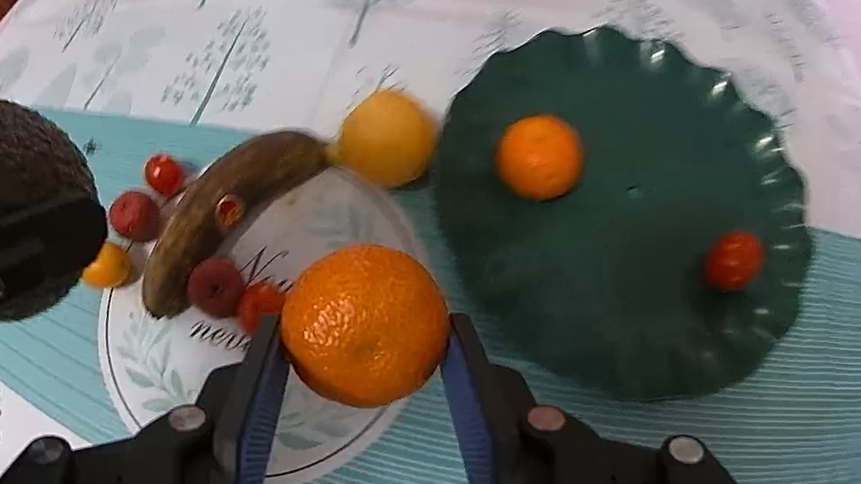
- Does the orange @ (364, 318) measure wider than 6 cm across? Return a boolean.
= False
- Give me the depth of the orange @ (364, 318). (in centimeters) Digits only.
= 10.3
